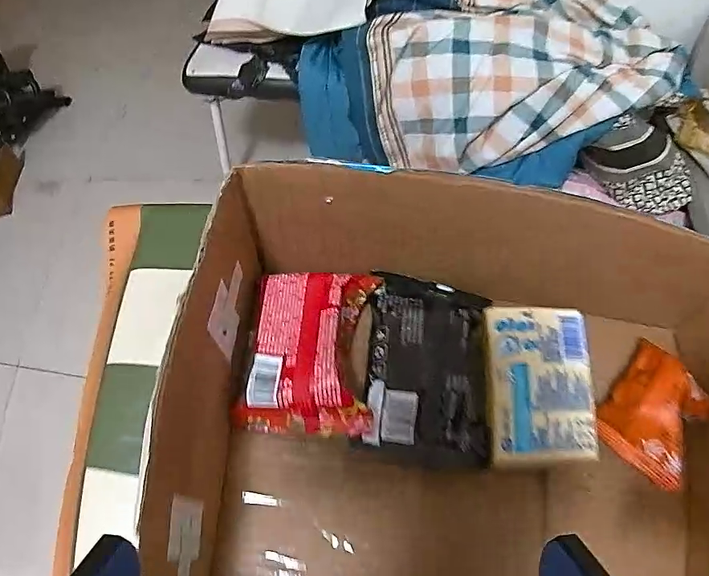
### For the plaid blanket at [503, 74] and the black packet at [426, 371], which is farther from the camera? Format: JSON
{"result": "plaid blanket"}

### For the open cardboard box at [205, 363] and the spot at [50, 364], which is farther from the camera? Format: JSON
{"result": "spot at [50, 364]"}

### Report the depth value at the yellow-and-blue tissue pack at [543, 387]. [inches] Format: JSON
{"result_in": 10}

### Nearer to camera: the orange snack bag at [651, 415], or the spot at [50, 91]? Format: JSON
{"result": "orange snack bag at [651, 415]"}

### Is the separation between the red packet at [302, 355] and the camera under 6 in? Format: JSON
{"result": false}

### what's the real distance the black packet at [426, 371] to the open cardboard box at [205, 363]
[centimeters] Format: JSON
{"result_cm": 13}

